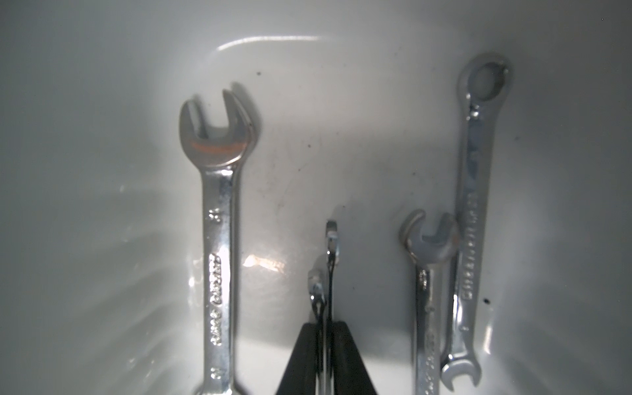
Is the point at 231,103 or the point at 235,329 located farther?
the point at 235,329

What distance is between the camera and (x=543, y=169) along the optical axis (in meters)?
0.078

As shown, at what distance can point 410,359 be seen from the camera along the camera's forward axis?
0.320 feet

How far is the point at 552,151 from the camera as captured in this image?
0.250ft

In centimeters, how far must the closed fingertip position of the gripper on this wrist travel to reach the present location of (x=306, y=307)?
1.0

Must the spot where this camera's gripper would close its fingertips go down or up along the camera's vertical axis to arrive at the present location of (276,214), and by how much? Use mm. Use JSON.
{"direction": "up", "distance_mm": 46}

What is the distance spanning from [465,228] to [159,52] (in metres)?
0.125

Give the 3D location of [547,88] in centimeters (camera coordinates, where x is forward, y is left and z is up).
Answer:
(7.2, -7.5, 3.5)

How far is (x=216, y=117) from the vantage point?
3.23 inches

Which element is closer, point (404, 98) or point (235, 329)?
point (404, 98)

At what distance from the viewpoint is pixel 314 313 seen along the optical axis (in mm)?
93

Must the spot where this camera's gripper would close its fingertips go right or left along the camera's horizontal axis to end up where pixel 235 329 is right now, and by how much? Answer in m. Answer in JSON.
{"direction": "left", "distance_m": 0.038}

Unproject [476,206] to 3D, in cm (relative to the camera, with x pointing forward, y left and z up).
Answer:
(8.2, -5.9, -0.1)

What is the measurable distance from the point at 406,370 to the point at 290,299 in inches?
2.36

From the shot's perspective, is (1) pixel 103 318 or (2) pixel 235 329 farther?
(2) pixel 235 329

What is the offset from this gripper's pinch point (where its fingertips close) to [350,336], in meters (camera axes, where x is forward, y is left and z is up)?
(-0.013, -0.012, 0.004)

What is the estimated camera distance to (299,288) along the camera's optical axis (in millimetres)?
94

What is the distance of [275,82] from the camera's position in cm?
7.6

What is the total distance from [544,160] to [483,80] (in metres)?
0.034

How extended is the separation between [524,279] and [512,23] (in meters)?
0.084

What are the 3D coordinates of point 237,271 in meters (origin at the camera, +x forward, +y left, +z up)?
(0.094, 0.034, -0.027)

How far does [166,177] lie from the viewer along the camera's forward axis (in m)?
0.088

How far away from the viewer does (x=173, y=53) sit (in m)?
0.077

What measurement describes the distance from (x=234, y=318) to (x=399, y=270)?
7.4 centimetres

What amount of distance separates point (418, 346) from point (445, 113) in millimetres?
88
